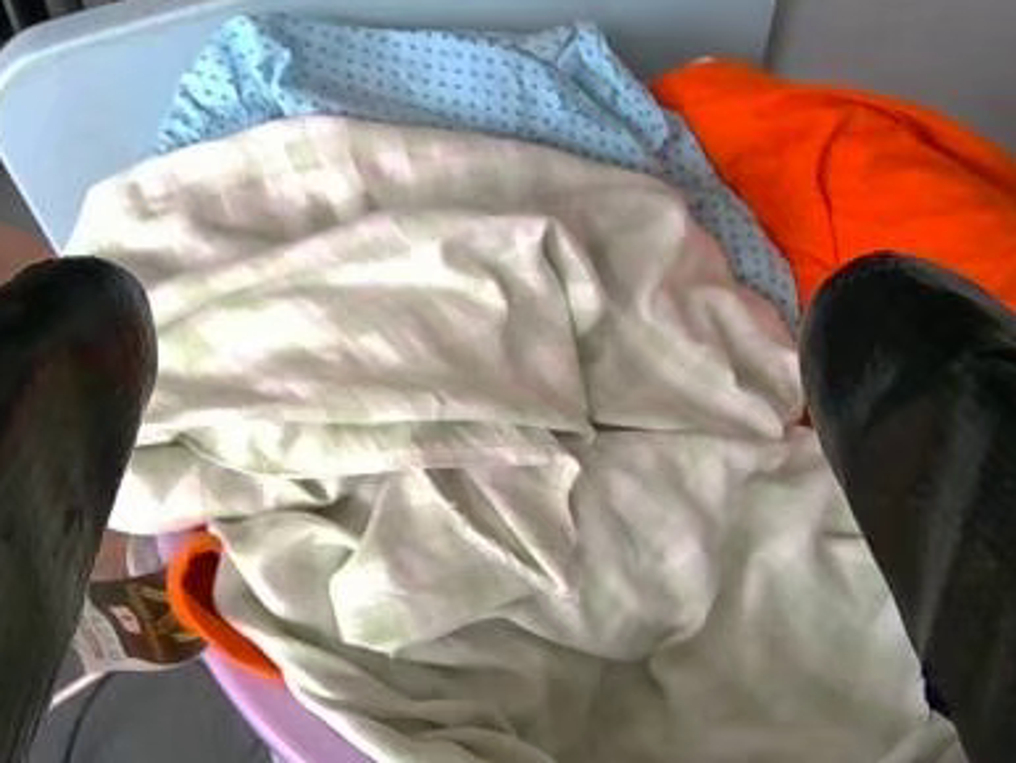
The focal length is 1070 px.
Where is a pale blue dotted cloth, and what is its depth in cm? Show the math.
Pixel: (554, 88)
Endpoints: (212, 42), (724, 185)
Apparent span = √((724 − 212)² + (185 − 42)²) = 532 px
Actual span ≈ 22.5 cm
Depth = focal length × actual span / apparent span = 1070 × 22.5 / 532 = 45.3 cm
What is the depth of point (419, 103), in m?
0.453
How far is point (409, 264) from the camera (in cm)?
35.3
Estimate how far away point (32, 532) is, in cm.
7.4
